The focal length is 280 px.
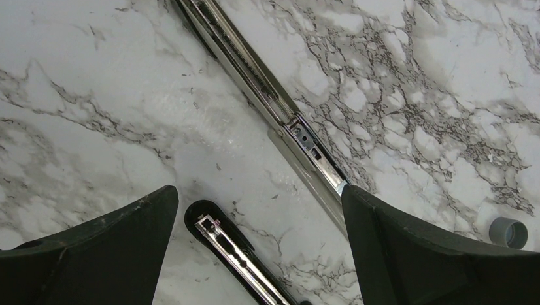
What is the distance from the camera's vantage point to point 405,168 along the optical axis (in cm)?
27.6

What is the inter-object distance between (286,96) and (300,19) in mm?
81

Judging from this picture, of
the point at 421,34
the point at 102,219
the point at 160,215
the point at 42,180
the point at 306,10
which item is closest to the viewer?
the point at 102,219

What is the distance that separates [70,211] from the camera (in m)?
0.214

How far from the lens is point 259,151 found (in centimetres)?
24.5

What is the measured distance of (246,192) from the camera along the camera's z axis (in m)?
0.243

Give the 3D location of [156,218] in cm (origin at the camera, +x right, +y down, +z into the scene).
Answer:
(-4.8, 2.8, 12.1)

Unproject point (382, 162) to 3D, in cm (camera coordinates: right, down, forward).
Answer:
(10.9, 1.0, 27.1)

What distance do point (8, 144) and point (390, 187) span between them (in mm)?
317

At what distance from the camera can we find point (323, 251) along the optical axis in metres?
0.259

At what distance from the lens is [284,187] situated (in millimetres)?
250

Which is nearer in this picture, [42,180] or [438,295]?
[438,295]

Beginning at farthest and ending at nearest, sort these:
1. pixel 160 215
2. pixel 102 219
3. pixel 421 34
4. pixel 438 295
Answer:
pixel 421 34, pixel 160 215, pixel 102 219, pixel 438 295

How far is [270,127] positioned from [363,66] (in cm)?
10.7

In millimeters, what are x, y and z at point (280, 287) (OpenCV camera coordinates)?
(9, 113, 234)

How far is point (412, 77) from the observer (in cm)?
27.7

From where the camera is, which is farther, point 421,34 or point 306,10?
point 421,34

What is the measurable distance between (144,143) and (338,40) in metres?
0.192

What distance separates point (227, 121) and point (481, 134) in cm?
26.8

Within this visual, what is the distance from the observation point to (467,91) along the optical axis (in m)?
0.292

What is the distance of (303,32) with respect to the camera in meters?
0.252

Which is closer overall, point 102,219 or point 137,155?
point 102,219

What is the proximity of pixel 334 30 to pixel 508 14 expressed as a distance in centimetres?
20.8
